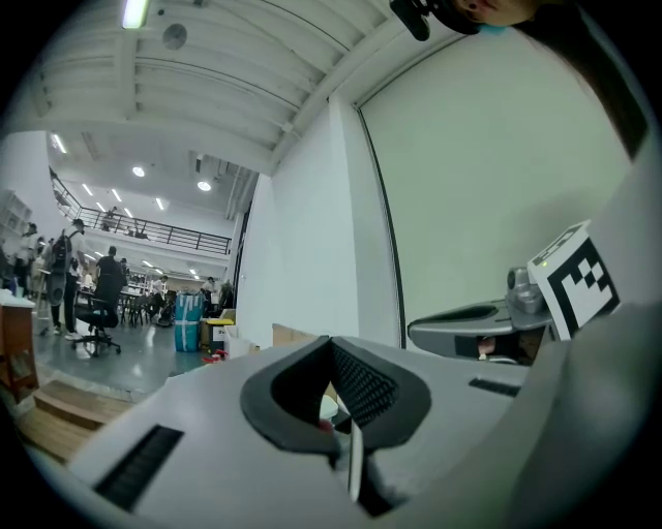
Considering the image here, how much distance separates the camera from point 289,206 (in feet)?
3.685

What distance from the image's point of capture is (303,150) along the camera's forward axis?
1199 mm

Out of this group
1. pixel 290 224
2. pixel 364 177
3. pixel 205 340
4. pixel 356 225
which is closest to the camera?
pixel 356 225

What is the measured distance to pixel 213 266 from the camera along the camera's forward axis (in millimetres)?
5346

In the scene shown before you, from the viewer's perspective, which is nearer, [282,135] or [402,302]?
[402,302]

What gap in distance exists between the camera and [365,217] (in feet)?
1.901

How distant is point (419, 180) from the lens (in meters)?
0.577

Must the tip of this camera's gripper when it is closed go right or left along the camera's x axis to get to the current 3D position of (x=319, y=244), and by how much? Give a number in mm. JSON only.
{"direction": "left", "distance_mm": 57}

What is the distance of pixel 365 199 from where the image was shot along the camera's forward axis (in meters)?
0.615

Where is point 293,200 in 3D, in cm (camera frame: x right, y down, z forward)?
(-26.8, -44.7, 107.3)

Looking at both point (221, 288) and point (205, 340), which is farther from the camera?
point (221, 288)

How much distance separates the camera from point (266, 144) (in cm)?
163.4

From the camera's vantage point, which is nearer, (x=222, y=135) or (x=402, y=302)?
(x=402, y=302)

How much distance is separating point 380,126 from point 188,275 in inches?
275.91

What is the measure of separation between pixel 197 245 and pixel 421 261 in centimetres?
713.7

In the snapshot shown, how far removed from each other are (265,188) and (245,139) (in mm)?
713

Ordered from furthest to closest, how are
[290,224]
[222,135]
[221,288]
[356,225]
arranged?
[221,288]
[222,135]
[290,224]
[356,225]

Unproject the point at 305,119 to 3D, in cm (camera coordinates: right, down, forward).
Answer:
(-24.5, -143.8, 122.7)

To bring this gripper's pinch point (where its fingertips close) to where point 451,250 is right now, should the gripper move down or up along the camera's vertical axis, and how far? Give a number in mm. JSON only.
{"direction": "up", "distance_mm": 94}

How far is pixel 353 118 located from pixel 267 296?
143.6 centimetres

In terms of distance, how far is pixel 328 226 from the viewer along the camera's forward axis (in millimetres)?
666

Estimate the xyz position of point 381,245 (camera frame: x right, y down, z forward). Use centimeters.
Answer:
(20.5, -6.9, 60.9)

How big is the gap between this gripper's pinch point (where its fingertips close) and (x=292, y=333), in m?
0.694

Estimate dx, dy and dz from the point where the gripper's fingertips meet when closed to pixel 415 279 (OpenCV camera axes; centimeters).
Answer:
(30.9, 1.1, 42.7)

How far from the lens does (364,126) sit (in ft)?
2.920

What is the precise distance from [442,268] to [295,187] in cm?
109.0

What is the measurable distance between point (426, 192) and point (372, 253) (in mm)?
349
